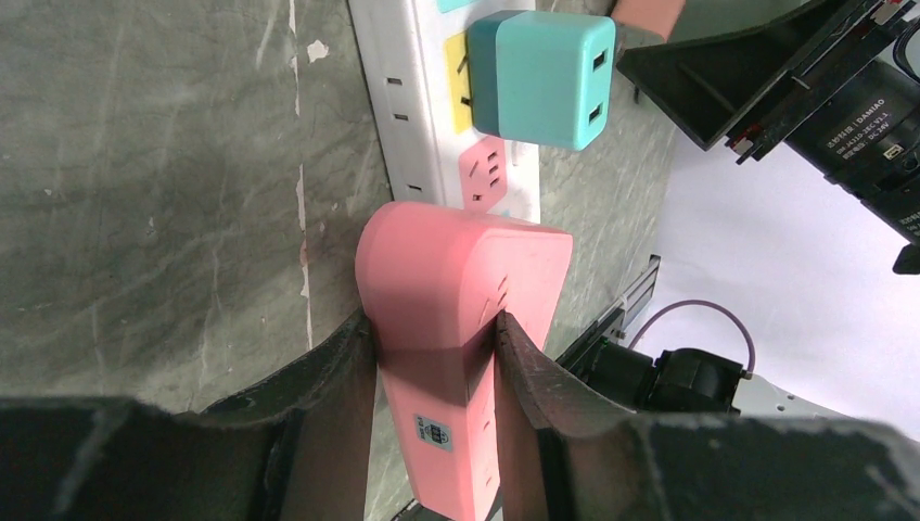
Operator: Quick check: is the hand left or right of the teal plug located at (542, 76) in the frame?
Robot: left
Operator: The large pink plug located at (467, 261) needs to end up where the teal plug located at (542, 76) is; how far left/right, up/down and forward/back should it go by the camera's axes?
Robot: right: 2.6 centimetres, up: 6.0 centimetres and forward: 4.3 centimetres
